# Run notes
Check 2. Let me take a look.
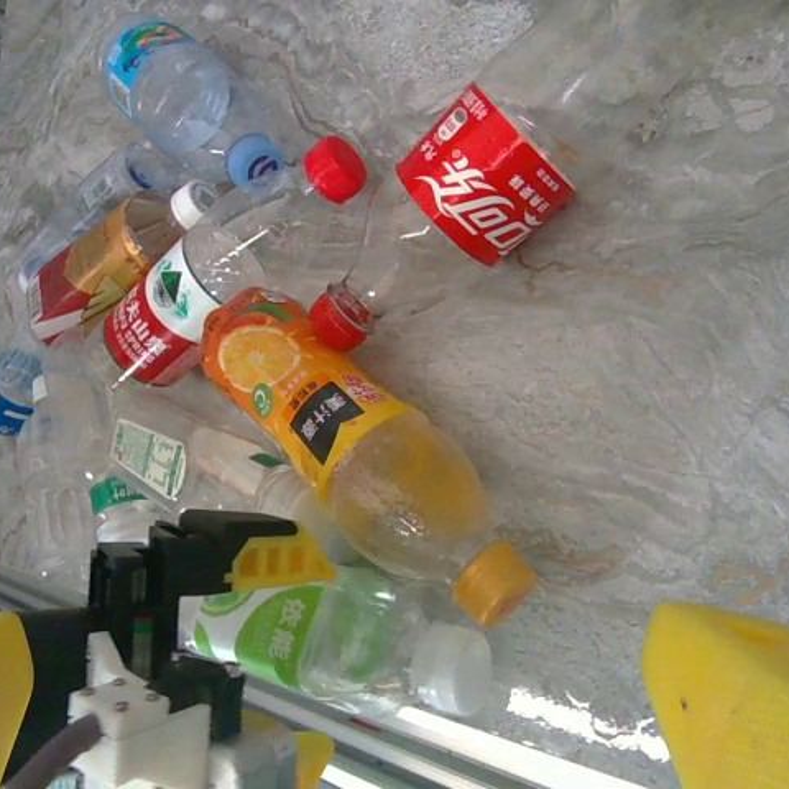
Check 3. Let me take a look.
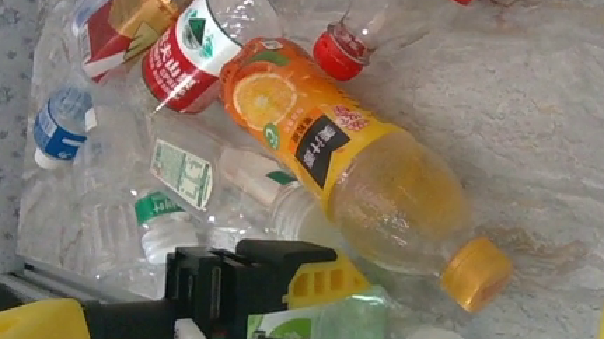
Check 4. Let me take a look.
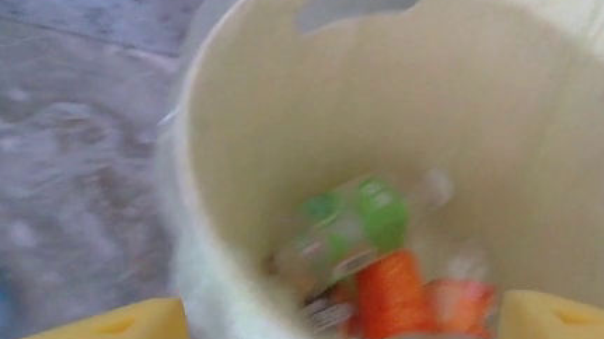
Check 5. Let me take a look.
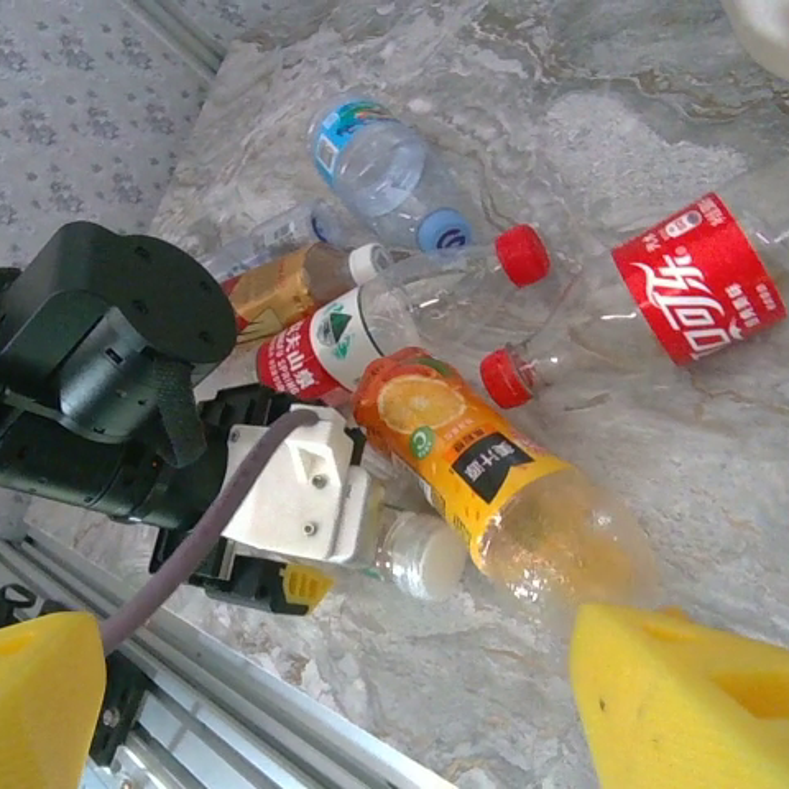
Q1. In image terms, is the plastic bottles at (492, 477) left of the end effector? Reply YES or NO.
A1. NO

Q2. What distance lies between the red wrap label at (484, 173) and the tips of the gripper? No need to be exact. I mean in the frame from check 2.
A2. roughly 20 cm

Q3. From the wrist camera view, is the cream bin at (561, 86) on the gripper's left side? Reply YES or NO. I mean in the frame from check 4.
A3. NO

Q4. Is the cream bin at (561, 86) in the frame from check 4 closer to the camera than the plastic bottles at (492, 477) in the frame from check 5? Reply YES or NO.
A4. NO

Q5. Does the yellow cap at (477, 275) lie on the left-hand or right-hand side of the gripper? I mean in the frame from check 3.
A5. right

